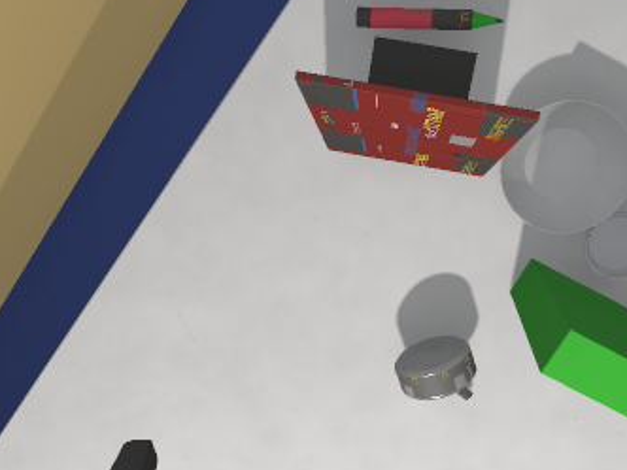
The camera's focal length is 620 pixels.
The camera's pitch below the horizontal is 72°.
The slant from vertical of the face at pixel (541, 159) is 90°.
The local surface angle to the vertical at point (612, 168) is 47°.
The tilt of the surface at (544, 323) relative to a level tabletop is 90°.
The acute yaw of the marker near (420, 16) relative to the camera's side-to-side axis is 1°.
